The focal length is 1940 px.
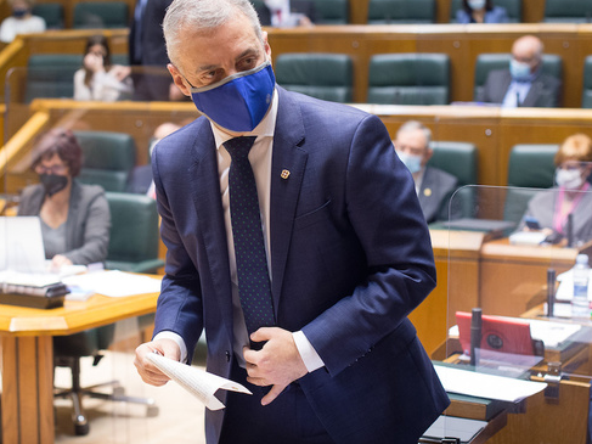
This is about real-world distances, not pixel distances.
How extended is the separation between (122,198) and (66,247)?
1.89 feet

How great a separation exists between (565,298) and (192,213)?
59.6 inches

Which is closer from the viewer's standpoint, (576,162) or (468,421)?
(468,421)

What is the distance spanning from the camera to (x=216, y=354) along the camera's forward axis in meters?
3.00

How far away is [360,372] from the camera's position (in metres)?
2.91

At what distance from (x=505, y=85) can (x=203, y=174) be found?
8023 mm

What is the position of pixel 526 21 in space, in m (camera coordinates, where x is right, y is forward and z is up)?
(1.60, 13.45, 1.39)

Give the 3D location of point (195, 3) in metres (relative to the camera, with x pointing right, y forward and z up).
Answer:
(-0.14, 2.68, 0.30)

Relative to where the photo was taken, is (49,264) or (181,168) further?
(49,264)

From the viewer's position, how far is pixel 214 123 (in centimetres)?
289

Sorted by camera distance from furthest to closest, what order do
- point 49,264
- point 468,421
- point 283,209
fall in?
point 49,264
point 468,421
point 283,209

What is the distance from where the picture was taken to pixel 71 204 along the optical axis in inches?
301

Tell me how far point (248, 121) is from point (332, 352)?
0.36 m

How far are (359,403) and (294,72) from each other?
8973 millimetres

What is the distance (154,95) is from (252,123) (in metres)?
7.54

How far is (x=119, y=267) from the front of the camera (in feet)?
25.9

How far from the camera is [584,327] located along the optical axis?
13.1ft

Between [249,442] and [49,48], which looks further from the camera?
[49,48]

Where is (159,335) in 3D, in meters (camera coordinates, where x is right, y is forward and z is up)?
(-0.21, 2.99, -0.17)

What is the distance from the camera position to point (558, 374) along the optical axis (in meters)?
3.73

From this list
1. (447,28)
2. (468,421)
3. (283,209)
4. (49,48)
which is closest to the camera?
(283,209)

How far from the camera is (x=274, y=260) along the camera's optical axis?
2862 millimetres

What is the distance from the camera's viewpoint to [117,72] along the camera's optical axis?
412 inches
